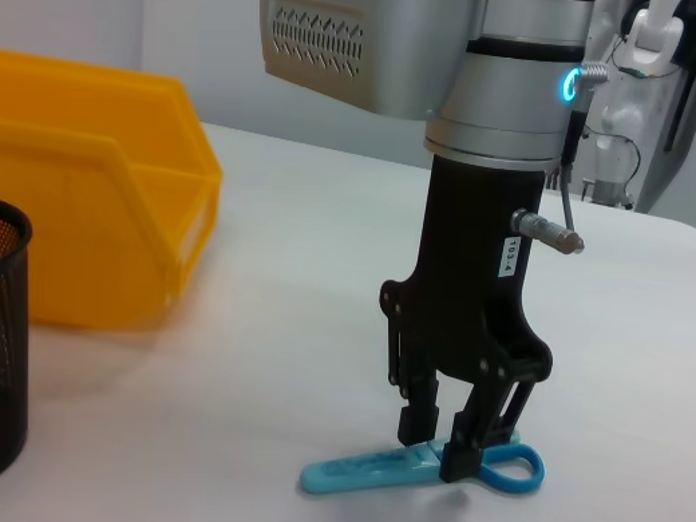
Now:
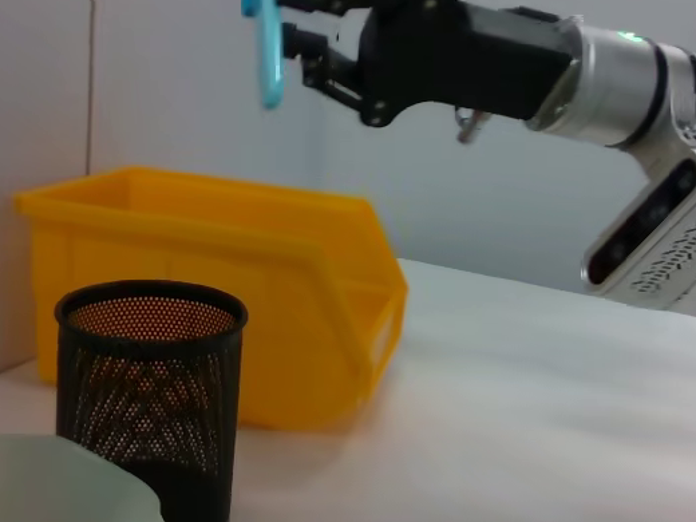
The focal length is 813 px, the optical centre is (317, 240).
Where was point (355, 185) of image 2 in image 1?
[176, 49]
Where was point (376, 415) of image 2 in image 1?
[190, 307]
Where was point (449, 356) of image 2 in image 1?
[267, 239]
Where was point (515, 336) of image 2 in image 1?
[333, 214]
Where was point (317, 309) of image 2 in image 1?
[120, 211]
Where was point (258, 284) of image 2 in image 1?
[54, 184]
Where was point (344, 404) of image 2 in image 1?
[153, 303]
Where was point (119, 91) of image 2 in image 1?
out of view
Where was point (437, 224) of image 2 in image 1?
[262, 92]
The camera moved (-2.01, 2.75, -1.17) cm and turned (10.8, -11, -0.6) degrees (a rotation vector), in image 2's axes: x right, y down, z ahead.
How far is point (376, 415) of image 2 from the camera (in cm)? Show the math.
In image 1: (190, 307)
Lens distortion: small
Corrected for the turn = (190, 307) rotated by (-10.8, 11, 0.6) degrees = (344, 464)
Parallax in y = 464 - 415 = 49 px
Pixels from centre = 464 - 240 = 224 px
Depth = (focal length × move down - pixels from centre × move ahead) / parallax = (813 × 2.75 - 224 × (-1.17)) / 49 = (2235.75 - (-262.08)) / 49 = 2497.83 / 49 = 51.0 cm
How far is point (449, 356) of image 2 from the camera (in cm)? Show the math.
In image 1: (267, 239)
Lens distortion: small
Corrected for the turn = (267, 239) rotated by (-10.8, 11, 0.6) degrees = (424, 395)
Parallax in y = 395 - 356 = 39 px
Pixels from centre = 395 - 240 = 155 px
Depth = (focal length × move down - pixels from centre × move ahead) / parallax = (813 × 2.75 - 155 × (-1.17)) / 39 = (2235.75 - (-181.35)) / 39 = 2417.1 / 39 = 62.0 cm
